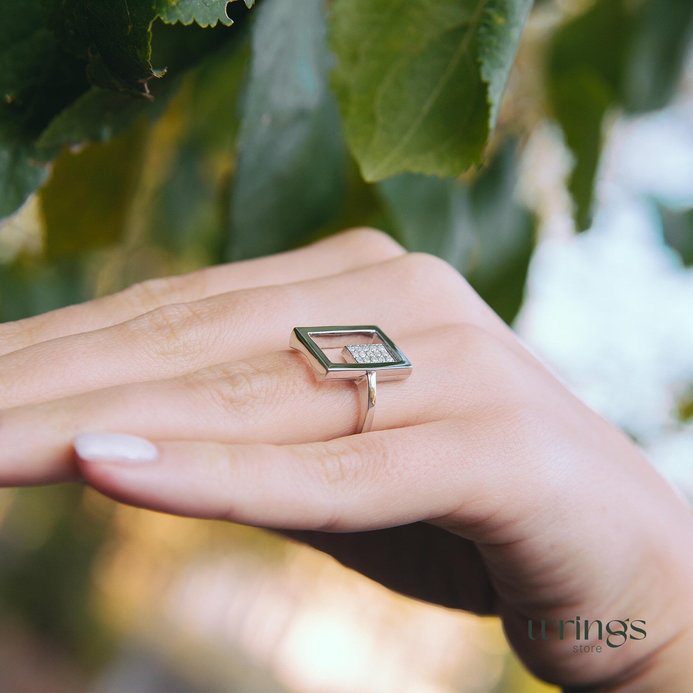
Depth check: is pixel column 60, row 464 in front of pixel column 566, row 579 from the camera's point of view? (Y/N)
Y
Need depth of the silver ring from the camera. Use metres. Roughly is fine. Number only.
0.11
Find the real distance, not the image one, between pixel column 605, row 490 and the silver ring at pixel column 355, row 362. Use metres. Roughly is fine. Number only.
0.04
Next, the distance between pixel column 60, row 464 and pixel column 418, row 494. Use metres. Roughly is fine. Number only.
0.05
